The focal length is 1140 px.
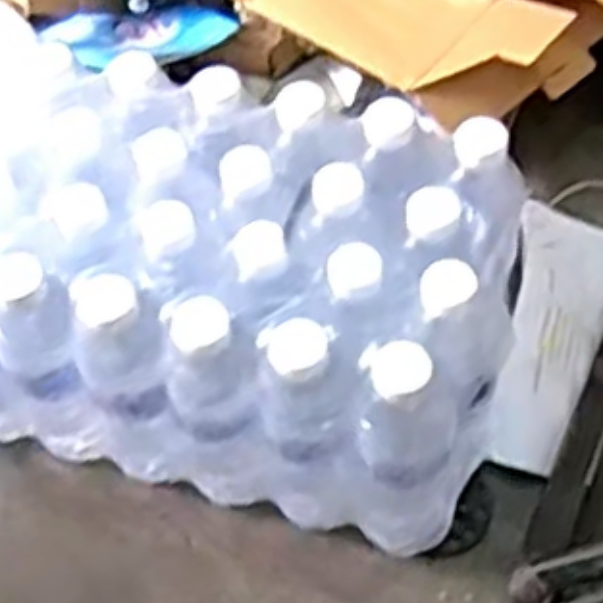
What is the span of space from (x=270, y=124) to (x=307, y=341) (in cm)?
18.6

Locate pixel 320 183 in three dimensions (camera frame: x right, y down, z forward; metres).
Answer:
(0.012, -0.076, 0.733)

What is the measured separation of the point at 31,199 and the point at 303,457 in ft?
0.840

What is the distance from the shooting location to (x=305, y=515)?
0.819m

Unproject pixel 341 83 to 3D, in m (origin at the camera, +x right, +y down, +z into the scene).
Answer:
(0.038, -0.207, 1.082)

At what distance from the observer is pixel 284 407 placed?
689 millimetres

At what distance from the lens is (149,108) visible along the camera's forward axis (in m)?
0.792

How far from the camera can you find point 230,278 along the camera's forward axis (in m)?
0.696

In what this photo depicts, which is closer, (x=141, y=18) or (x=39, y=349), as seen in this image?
(x=39, y=349)

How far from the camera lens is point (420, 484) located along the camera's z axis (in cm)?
71.1

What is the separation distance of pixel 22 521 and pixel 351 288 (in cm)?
33.1

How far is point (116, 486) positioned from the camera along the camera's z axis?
856 mm

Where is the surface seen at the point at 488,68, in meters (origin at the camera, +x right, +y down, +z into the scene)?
(0.145, -0.181, 0.887)

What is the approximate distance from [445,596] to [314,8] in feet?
1.617

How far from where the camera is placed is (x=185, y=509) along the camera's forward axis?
845 millimetres

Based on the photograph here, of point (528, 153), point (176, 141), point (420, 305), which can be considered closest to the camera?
point (420, 305)

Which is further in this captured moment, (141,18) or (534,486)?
(141,18)

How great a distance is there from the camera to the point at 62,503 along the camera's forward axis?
85.2 centimetres

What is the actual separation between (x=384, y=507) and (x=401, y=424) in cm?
11.9

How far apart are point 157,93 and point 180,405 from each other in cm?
22.8

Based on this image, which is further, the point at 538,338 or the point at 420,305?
the point at 538,338

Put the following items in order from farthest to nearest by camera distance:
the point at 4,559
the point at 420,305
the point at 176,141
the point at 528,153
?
the point at 528,153, the point at 4,559, the point at 176,141, the point at 420,305

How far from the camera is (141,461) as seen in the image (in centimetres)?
84.7
